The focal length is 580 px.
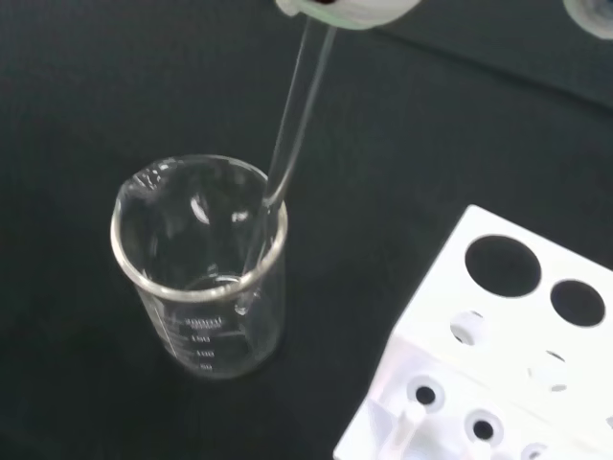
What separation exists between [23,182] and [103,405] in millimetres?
152

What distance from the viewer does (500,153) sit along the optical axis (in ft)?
1.253

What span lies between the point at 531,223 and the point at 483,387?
0.166 meters

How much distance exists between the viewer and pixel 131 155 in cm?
36.9

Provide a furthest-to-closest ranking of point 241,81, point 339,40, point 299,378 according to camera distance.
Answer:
point 339,40
point 241,81
point 299,378

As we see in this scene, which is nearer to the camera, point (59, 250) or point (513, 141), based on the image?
point (59, 250)

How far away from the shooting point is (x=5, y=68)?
0.408 m

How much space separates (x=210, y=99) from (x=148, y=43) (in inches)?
2.88

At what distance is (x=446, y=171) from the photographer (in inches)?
14.64

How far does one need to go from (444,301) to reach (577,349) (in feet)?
0.164

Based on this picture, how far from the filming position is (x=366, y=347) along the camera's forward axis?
0.999 feet

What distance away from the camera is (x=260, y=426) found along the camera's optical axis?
0.280 m

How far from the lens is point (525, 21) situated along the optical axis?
0.458 m

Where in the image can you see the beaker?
[201,272]

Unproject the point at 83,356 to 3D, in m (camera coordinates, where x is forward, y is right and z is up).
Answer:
(0.296, -0.113, -0.063)

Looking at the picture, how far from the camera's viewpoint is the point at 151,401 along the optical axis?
28.5 centimetres

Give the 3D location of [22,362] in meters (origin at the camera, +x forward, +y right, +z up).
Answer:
(0.293, -0.142, -0.066)

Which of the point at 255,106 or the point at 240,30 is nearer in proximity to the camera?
the point at 255,106

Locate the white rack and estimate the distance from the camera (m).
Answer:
(497, 375), 0.210 m
